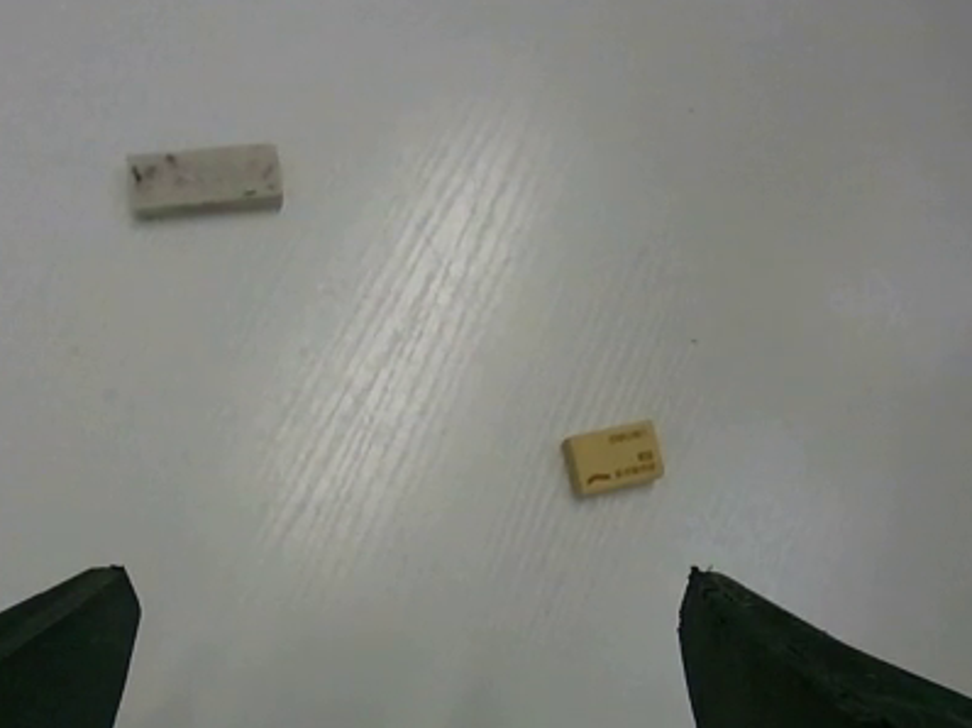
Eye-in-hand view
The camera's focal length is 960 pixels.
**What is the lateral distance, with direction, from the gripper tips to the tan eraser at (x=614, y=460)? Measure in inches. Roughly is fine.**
Roughly 3 inches right for the tan eraser at (x=614, y=460).

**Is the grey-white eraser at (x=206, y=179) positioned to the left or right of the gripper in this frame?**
Left, no doubt.

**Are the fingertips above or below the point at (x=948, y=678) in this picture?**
The fingertips appear above the point at (x=948, y=678) in the picture.

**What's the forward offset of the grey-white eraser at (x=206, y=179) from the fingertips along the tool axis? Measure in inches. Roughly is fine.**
9 inches more.

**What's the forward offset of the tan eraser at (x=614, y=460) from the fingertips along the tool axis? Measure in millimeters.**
Roughly 146 millimeters ahead of the tips.

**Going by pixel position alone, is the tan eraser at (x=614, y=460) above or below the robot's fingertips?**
The tan eraser at (x=614, y=460) appears above the robot's fingertips in the photo.

